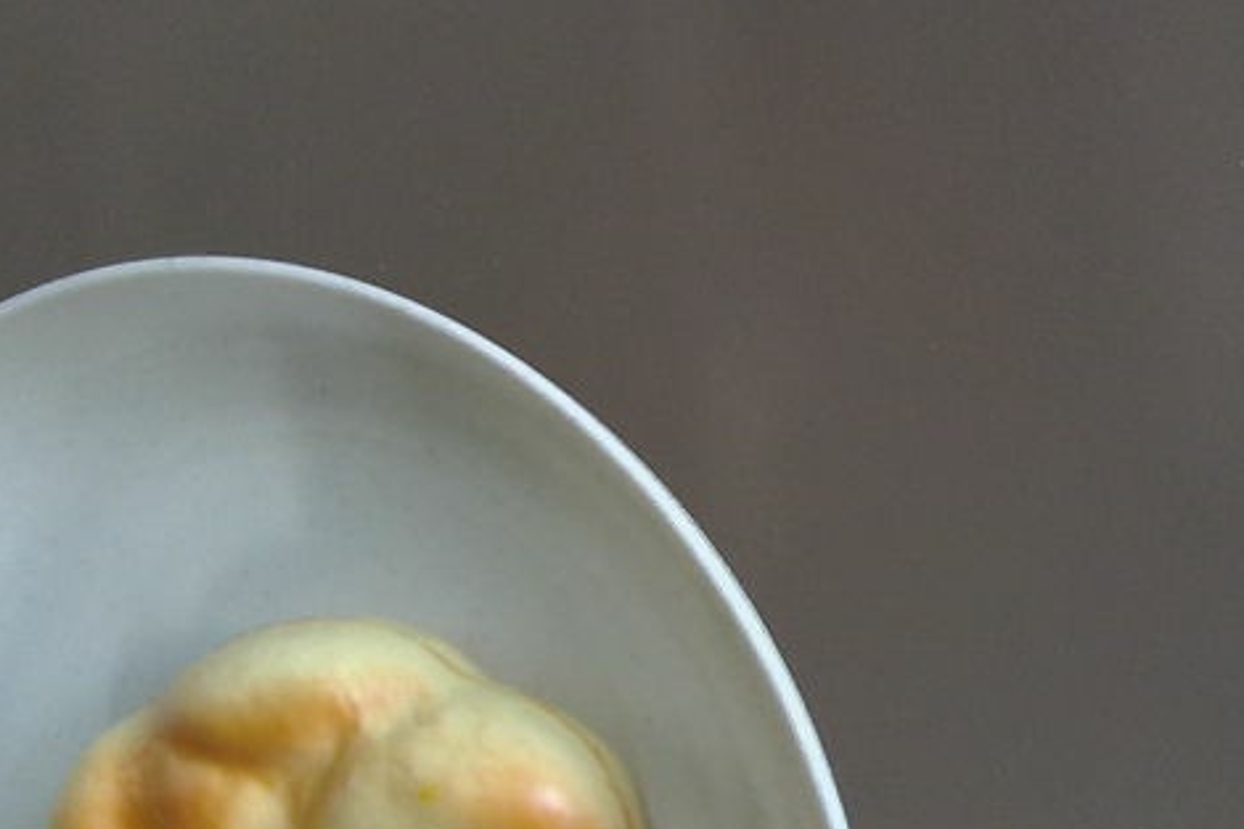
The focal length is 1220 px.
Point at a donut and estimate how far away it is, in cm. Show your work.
Pixel: (337, 742)
Edges: (59, 806), (639, 806)
Span in pixels = 639 − 59 = 580 px
True span ≈ 8.3 cm
Depth = focal length × true span / span in pixels = 1220 × 8.3 / 580 = 17.5 cm
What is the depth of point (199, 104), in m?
0.43
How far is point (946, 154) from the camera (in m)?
0.35
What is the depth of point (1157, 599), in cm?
33.9
